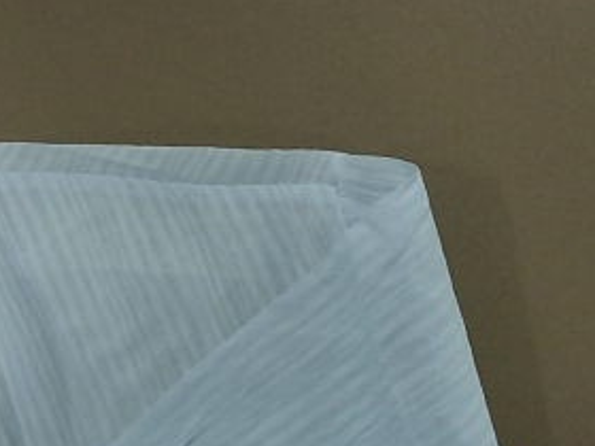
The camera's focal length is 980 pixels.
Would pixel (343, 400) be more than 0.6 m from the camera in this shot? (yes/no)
no
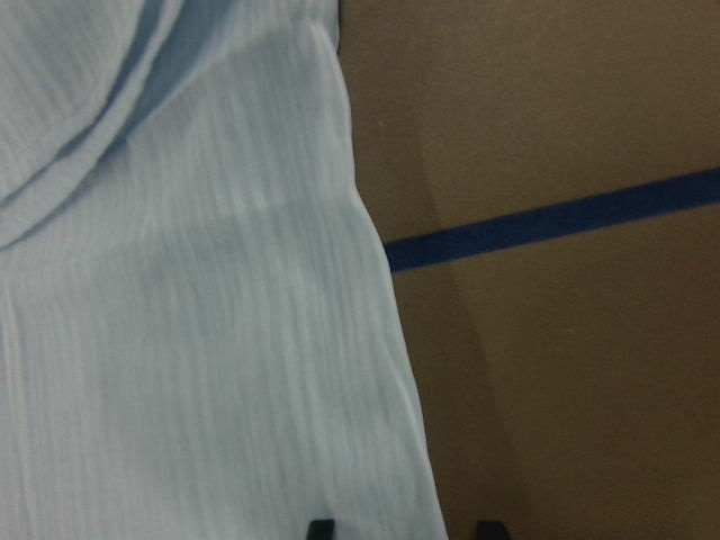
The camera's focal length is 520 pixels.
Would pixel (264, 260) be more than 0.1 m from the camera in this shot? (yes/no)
yes
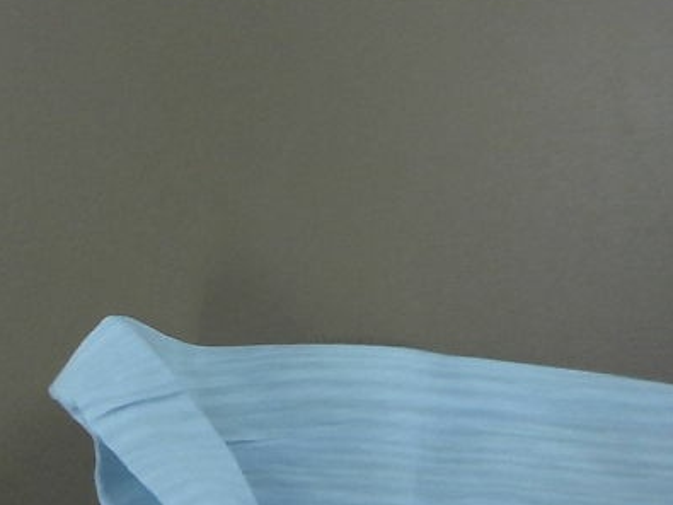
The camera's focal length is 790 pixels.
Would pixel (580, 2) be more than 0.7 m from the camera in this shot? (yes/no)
no
